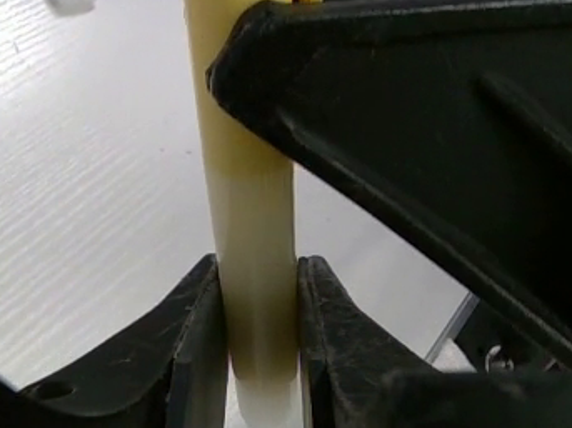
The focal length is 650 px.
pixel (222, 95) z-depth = 7.9 centimeters
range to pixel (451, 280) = 45.2 centimeters
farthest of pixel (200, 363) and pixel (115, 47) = pixel (115, 47)
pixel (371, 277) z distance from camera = 41.0 centimeters
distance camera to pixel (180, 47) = 36.1 centimeters
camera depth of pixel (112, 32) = 33.9 centimeters
